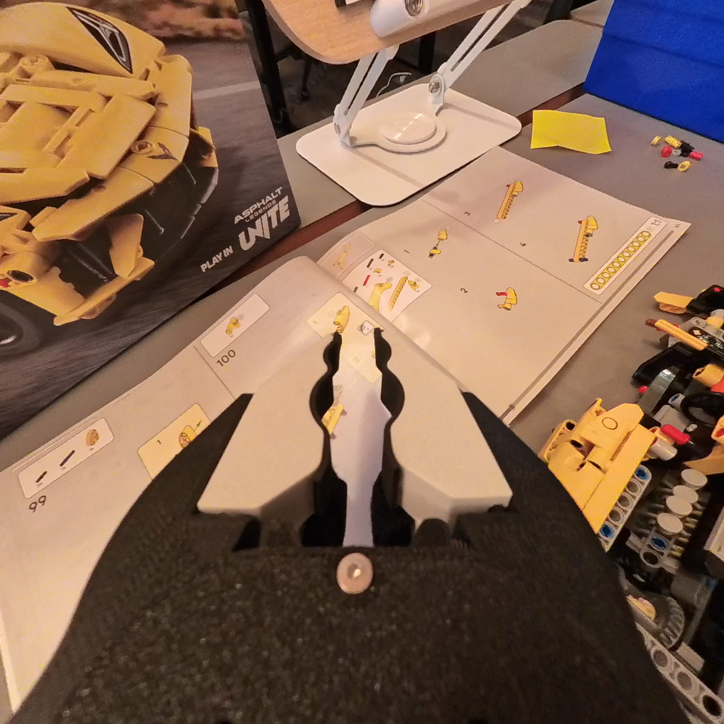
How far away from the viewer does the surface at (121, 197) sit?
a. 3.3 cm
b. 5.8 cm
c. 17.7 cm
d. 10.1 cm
c. 17.7 cm
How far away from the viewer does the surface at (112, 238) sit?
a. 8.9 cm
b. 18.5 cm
b. 18.5 cm
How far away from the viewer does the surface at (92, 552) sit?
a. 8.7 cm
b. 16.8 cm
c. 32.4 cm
b. 16.8 cm
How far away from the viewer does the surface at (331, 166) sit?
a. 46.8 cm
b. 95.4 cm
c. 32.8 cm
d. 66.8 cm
c. 32.8 cm
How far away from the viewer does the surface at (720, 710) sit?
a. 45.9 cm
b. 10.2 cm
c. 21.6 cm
b. 10.2 cm
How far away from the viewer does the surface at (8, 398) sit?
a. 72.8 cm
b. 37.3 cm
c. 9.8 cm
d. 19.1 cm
d. 19.1 cm
